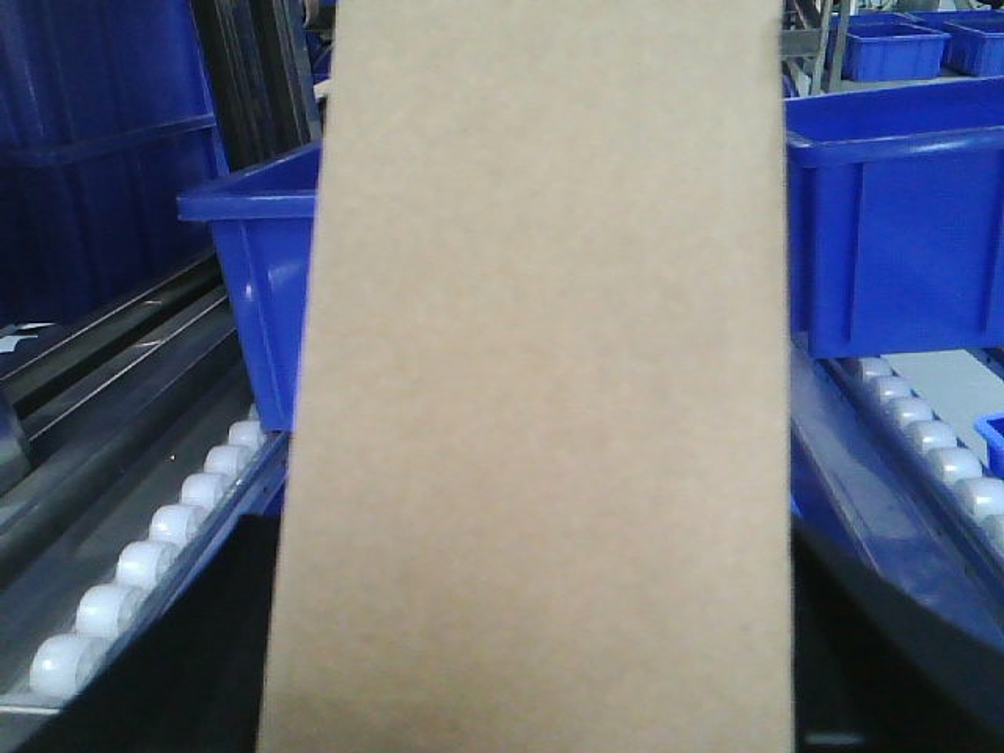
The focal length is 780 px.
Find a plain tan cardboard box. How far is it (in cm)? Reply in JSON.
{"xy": [543, 361], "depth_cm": 7.9}
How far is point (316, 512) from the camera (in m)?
0.081
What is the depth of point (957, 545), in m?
0.386
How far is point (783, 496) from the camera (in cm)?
7.9
